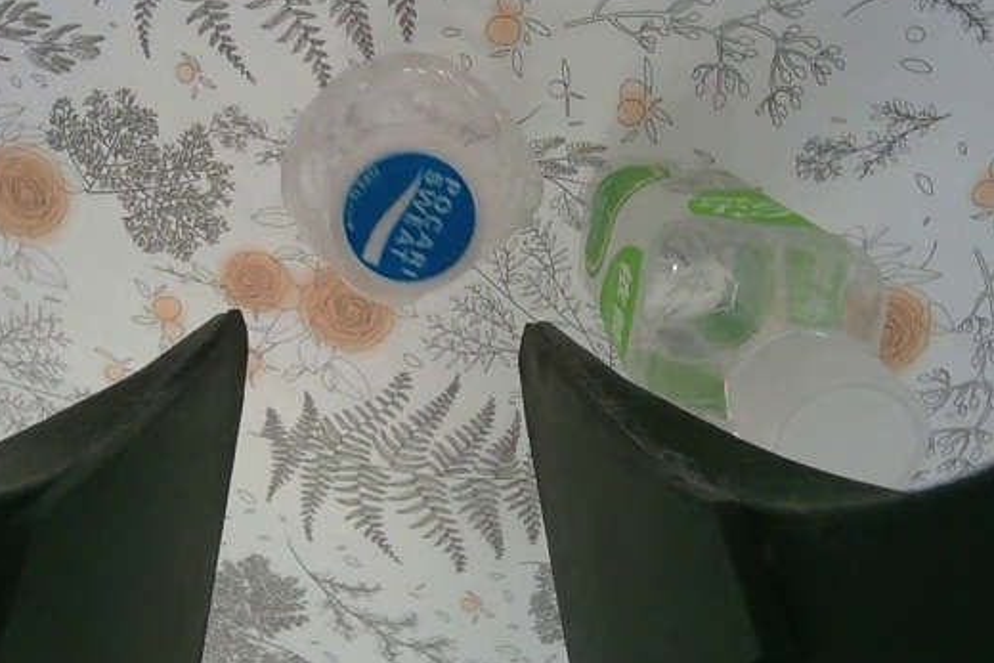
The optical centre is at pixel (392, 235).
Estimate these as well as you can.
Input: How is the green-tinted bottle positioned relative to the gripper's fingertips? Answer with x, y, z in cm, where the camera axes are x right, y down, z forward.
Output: [7.7, -0.6, 3.8]
